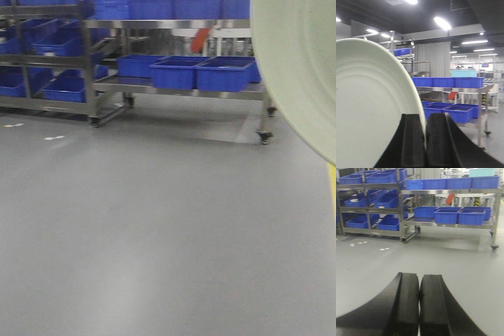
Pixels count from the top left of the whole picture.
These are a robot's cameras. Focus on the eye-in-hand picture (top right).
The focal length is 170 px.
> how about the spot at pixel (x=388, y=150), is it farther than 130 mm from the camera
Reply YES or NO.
NO
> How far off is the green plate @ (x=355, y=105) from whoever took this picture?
about 192 mm
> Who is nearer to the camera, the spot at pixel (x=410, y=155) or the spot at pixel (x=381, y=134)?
the spot at pixel (x=410, y=155)
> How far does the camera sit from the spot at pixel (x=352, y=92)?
about 196 mm
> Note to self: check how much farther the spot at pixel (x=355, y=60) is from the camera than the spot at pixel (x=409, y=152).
about 112 mm
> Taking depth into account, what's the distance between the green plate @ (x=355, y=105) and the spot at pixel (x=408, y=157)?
about 130 mm
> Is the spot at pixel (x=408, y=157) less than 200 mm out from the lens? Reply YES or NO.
YES
